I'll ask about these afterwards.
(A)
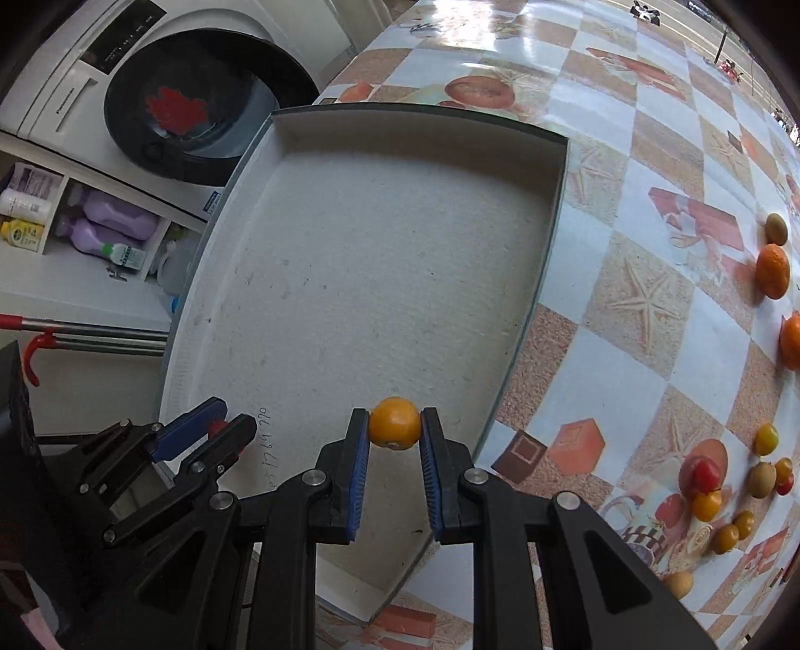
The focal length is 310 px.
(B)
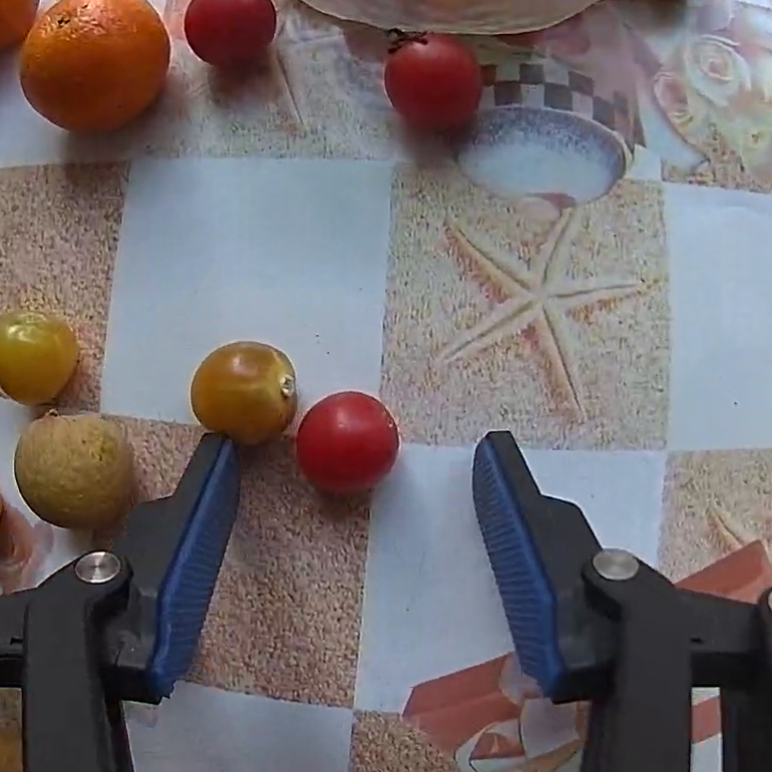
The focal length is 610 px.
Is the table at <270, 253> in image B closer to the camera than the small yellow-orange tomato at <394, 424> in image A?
no
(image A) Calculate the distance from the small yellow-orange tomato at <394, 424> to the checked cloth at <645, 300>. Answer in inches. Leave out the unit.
5.8
